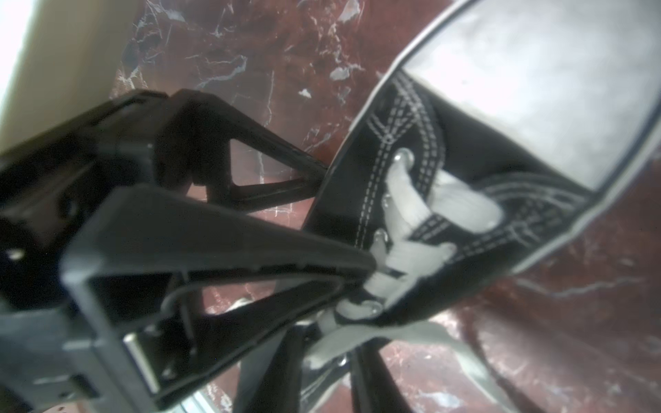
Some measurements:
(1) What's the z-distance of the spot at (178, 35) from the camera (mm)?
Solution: 224 mm
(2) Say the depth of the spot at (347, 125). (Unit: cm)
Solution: 14.0 cm
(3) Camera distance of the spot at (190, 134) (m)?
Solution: 0.108 m
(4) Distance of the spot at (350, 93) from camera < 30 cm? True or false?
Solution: true
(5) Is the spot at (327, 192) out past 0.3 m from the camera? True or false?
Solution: false
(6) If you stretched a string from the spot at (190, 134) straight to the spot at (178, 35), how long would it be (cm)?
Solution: 18.5 cm
